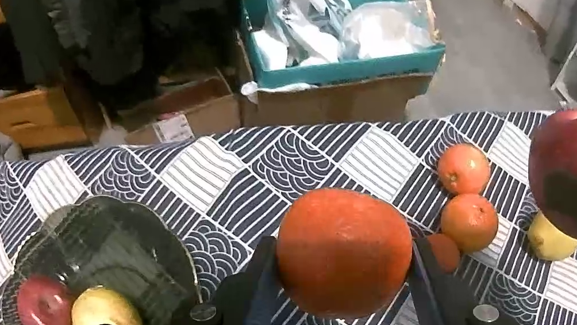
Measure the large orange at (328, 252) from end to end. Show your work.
Real size ~ 4.1 cm
Endpoints: (276, 248), (410, 260)
Size in the image = sqrt((410 - 276)**2 + (260 - 248)**2) = 135 px
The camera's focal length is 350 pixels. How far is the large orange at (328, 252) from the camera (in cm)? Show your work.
Distance from the camera = focal length * real size / size in the image = 350 * 4.1 / 135 = 10.6 cm
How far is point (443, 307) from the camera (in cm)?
7.7
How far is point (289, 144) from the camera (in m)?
0.408
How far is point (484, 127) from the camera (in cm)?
47.2
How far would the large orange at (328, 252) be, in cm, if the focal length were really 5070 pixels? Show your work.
Distance from the camera = focal length * real size / size in the image = 5070 * 4.1 / 135 = 154.0 cm
